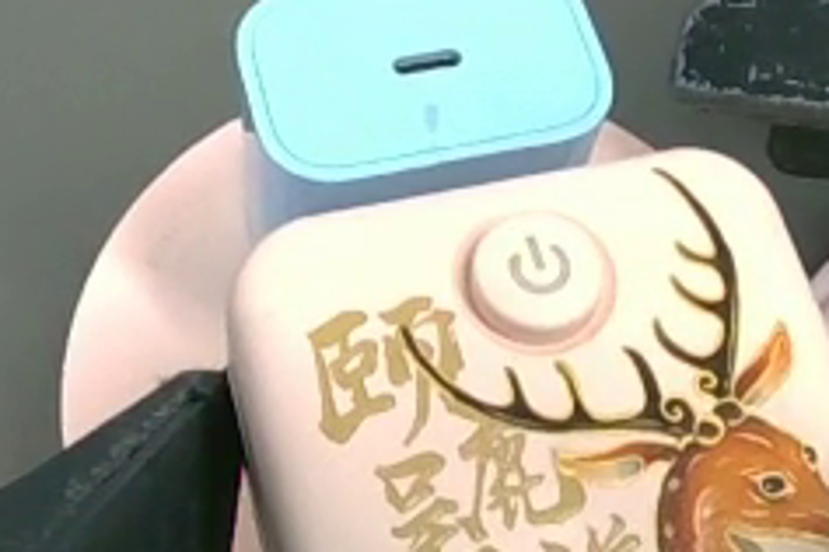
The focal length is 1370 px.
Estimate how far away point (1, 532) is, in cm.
9.8
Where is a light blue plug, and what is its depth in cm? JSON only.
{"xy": [411, 82], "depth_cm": 14.8}
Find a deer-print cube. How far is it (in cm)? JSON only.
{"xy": [589, 543], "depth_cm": 11.3}
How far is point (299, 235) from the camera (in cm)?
12.5
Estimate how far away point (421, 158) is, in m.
0.144
